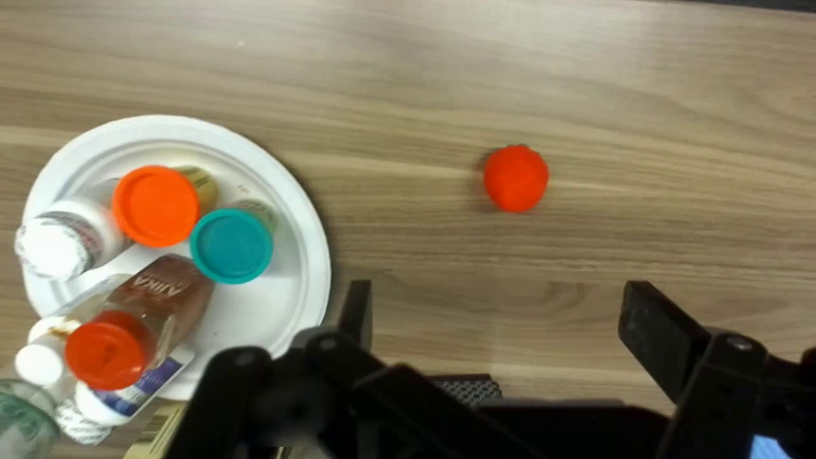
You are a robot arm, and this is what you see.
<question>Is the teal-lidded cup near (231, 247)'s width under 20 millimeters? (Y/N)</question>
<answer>N.</answer>
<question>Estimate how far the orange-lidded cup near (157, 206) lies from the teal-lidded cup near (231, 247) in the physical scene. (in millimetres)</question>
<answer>51 millimeters.</answer>
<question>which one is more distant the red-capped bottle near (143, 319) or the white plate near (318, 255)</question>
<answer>The white plate.</answer>
